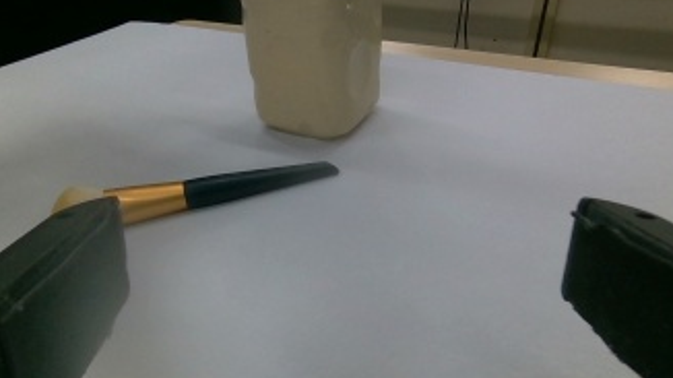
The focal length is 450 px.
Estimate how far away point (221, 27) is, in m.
0.701
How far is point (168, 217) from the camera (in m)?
0.271
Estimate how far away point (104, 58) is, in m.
0.547
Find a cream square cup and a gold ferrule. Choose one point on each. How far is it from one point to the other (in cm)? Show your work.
Cream square cup: pixel (314, 11), depth ≈ 27.5 cm
Gold ferrule: pixel (149, 201), depth ≈ 26.3 cm
Offset in the image plane ≈ 15.1 cm
Depth offset = 27.5 - 26.3 = 1.2 cm
Straight-line distance = √(offset in the image plane² + depth offset²) = √(15.1² + 1.2²) = 15.1 cm
